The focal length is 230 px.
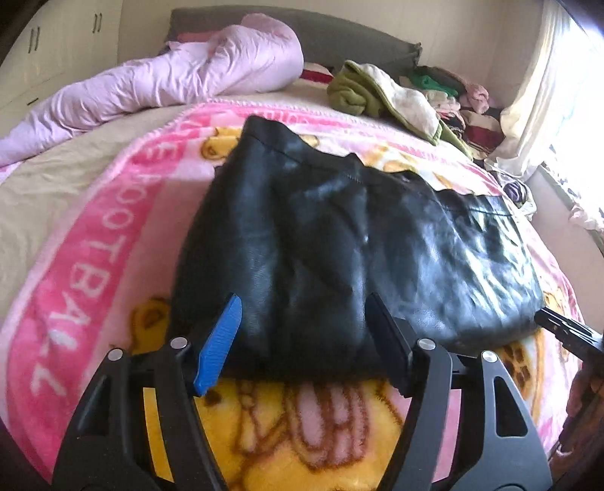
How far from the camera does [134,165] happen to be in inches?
10.57

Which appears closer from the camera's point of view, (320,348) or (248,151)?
(320,348)

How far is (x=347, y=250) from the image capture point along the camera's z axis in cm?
17.4

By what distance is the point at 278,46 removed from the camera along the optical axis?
65.8 centimetres

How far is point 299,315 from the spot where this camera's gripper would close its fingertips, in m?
0.01

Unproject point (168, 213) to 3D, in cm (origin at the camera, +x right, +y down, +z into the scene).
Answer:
(-13.8, -2.8, 21.2)

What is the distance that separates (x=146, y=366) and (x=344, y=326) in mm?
109

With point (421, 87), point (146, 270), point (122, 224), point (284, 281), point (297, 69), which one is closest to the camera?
point (284, 281)

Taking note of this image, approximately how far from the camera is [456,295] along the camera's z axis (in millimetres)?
169

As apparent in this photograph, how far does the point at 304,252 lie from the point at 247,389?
10.3 cm

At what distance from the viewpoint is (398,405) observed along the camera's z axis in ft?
0.41

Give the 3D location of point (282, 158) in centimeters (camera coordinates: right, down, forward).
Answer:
(-1.8, -7.8, 21.2)

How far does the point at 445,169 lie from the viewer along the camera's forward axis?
20.75 inches

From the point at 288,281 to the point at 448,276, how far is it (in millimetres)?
147

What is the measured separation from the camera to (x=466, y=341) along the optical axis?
5.59 inches

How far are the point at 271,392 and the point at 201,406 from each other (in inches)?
1.84

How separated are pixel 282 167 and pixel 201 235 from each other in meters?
0.10

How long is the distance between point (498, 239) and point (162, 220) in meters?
0.42

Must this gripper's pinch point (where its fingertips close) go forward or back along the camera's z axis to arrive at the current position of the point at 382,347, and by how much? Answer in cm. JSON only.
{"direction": "back", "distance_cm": 4.7}

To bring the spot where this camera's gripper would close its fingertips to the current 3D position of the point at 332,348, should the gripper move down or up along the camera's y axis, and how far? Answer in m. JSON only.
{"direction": "down", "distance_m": 0.029}

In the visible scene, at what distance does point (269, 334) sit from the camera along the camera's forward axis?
123 mm

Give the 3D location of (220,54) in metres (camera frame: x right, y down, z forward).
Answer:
(-0.266, -0.614, 0.549)

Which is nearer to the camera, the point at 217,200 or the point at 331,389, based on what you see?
the point at 331,389

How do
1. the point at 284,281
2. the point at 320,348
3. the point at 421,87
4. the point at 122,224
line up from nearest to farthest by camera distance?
the point at 320,348 → the point at 284,281 → the point at 122,224 → the point at 421,87

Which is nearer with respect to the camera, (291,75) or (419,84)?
(291,75)

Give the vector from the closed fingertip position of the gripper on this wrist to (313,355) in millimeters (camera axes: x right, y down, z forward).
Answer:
(7, 32, -7)

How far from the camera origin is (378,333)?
0.09 metres
